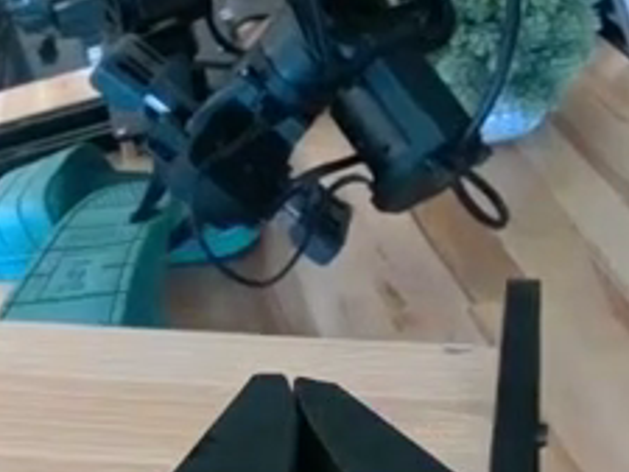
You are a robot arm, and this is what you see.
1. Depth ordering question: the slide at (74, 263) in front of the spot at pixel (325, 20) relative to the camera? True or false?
false
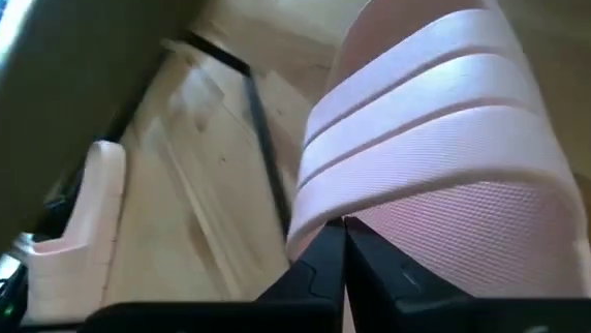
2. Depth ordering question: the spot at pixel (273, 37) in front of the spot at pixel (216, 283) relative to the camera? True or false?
false
